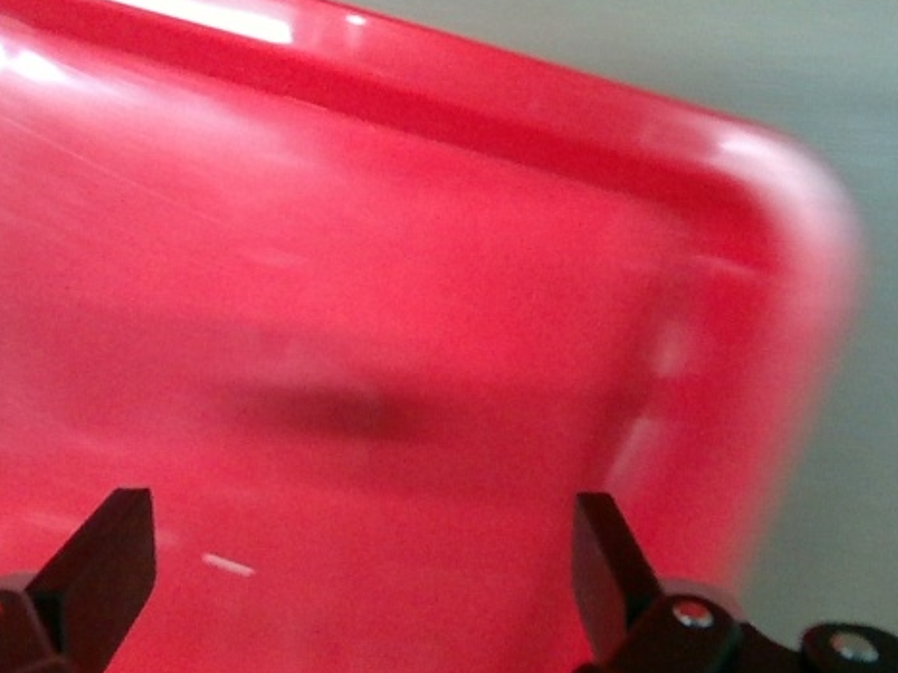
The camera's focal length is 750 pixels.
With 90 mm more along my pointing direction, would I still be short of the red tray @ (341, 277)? No
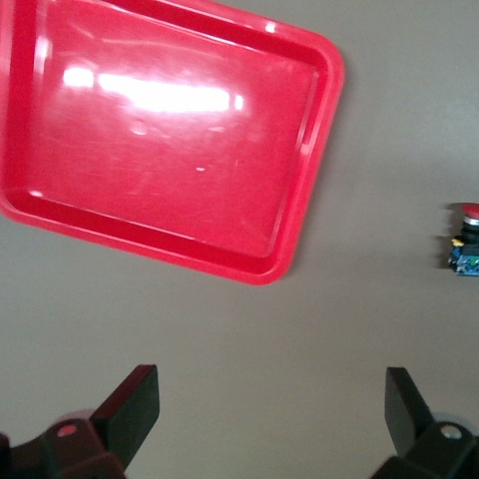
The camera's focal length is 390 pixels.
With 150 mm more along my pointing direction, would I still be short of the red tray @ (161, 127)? Yes
